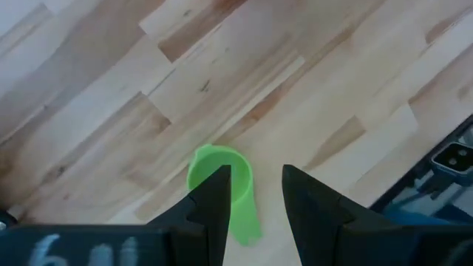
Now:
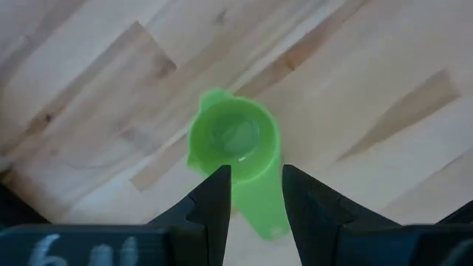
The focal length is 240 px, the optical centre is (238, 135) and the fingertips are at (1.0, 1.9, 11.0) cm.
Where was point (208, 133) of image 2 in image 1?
[201, 174]
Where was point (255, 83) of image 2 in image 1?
[230, 132]
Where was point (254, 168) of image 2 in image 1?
[235, 196]
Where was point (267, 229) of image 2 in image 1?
[245, 237]
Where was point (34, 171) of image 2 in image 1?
[48, 214]
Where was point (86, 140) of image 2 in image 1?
[95, 184]
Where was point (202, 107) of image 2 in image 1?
[197, 158]
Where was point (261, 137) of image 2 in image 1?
[237, 172]
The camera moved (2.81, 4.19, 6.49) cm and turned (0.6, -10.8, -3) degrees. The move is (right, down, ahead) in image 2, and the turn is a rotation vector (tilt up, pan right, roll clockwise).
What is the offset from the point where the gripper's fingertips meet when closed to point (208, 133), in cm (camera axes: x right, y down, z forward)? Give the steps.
Match in image 1: (201, 174)
Lens distortion: small
With the camera's turn undone = (201, 174) rotated by (-0.6, 10.8, 3) degrees = (244, 175)
Disparity in y = 175 - 133 = 42 px
Pixels from centre = 175 - 135 = 40 px
Depth = (focal length * move down - pixels from centre * move ahead) / disparity = (240 * 4.19 - 40 * 6.49) / 42 = (1005.6 - 259.6) / 42 = 746 / 42 = 17.8 cm
Right of the camera = (x - centre x) * depth / focal length = (208 - 238) * 17.8 / 240 = -2.2 cm
Down from the camera = (y - centre y) * depth / focal length = (133 - 135) * 17.8 / 240 = -0.1 cm
Offset = (right, down, depth) - fingertips = (-2.2, -0.1, 17.8) - (1.0, 1.9, 11.0) = (-3.2, -2.0, 6.8) cm
Between the fingers? no
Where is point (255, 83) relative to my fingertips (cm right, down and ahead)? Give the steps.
Match in image 1: (230, 132)
Lens distortion: small
With the camera's turn undone = (230, 132) rotated by (-0.6, 10.8, 3) degrees = (276, 135)
Disparity in y = 135 - 83 = 52 px
Pixels from centre = 135 - 135 = 0 px
Depth = (focal length * move down - pixels from centre * move ahead) / disparity = (240 * 4.19 - 0 * 6.49) / 52 = (1005.6 - 0) / 52 = 1005.6 / 52 = 19.3 cm
Right of the camera = (x - centre x) * depth / focal length = (255 - 238) * 19.3 / 240 = 1.4 cm
Down from the camera = (y - centre y) * depth / focal length = (83 - 135) * 19.3 / 240 = -4.2 cm
Offset = (right, down, depth) - fingertips = (1.4, -4.2, 19.3) - (1.0, 1.9, 11.0) = (0.4, -6.1, 8.3) cm
Between the fingers? no
